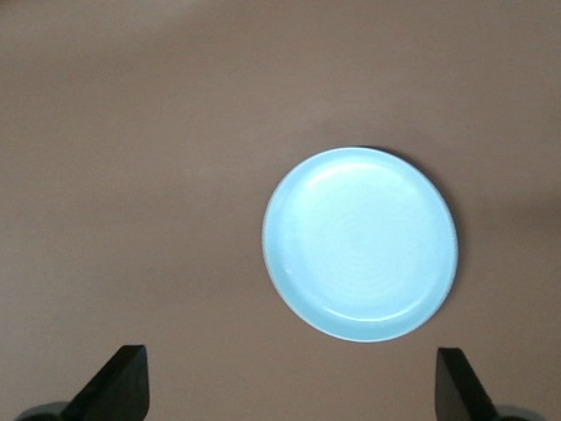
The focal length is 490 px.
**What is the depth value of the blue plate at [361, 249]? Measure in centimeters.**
46.6 cm

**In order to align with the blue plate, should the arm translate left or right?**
right

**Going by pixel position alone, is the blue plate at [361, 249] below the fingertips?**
no

